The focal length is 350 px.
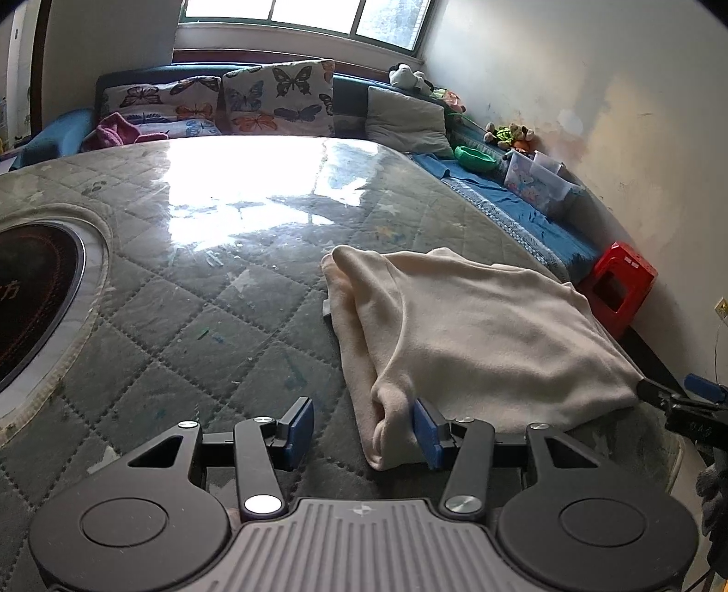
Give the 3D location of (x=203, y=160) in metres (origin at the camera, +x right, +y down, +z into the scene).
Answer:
(-0.211, -0.184, 0.399)

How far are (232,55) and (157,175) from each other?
6.204 ft

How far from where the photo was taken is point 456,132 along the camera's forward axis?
7.148 ft

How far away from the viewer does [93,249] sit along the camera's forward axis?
0.736 feet

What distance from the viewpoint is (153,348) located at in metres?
0.172

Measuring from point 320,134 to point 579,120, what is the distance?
152.8 centimetres

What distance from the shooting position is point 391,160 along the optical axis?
1.849ft

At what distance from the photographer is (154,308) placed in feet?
0.634

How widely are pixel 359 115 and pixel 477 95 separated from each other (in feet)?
3.248

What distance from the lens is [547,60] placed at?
1.610m

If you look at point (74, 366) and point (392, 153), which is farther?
point (392, 153)

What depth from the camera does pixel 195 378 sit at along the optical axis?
0.546ft

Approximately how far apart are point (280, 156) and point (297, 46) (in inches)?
90.28

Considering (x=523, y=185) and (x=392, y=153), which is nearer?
(x=392, y=153)

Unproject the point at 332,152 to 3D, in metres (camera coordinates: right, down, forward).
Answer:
(-0.050, -0.231, 0.521)

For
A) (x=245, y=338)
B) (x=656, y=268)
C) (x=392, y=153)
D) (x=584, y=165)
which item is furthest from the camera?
(x=584, y=165)

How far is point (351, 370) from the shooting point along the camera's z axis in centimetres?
19.1

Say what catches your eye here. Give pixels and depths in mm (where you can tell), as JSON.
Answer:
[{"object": "cream garment", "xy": [477, 330], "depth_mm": 227}, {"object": "round black inset", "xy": [29, 298]}, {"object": "tabletop", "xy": [200, 284], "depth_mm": 222}]
